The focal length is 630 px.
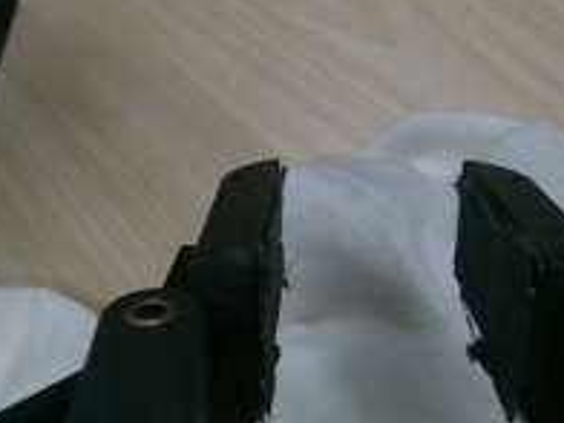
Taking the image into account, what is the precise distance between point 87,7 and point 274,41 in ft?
0.22

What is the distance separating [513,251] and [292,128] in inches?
4.17

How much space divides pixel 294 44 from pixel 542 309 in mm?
136

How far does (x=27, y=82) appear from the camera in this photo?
194mm

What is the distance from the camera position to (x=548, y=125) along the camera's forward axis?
0.16 metres

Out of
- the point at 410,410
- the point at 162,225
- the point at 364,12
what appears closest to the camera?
the point at 410,410

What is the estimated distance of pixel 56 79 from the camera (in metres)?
0.19

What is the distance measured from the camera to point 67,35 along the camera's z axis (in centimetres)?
20.1

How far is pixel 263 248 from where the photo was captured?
2.97 inches

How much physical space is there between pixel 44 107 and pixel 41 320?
6.8 centimetres

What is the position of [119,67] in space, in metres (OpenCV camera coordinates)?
(-0.049, -0.044, 0.191)

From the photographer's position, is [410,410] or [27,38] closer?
[410,410]

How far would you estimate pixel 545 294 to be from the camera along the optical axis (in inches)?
2.64

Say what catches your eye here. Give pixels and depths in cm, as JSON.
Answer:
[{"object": "white sock", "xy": [369, 401], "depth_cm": 12.9}]

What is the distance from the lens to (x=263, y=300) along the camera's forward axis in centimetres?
7.4

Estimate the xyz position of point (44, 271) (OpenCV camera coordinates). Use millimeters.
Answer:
(-60, 15, 162)

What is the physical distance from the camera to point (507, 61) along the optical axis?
172 mm

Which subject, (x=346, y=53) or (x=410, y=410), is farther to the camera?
(x=346, y=53)
